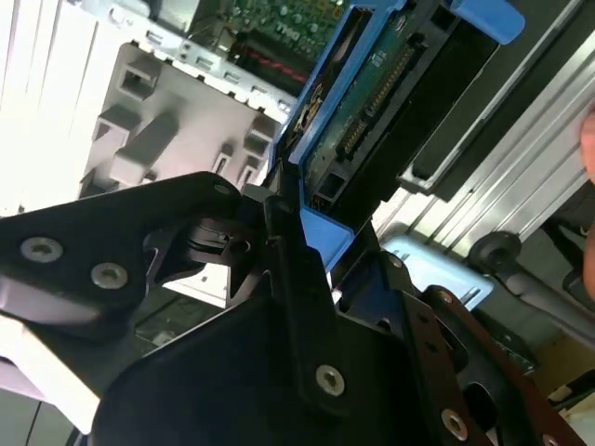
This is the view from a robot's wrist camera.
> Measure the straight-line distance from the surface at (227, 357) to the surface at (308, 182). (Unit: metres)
The distance is about 0.087 metres.
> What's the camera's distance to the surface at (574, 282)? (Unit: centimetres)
Estimated at 71.3 centimetres.
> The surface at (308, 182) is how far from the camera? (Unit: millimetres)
Its depth is about 145 millimetres.
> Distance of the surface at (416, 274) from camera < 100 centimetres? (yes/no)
Yes
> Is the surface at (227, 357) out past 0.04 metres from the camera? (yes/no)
Yes
